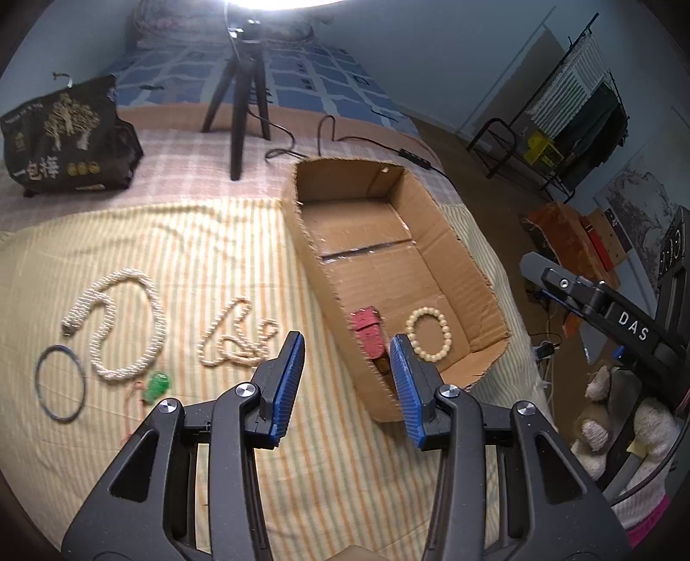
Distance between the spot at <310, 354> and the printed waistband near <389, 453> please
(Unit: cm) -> I don't see a printed waistband.
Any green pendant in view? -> Yes
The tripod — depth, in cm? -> 25 cm
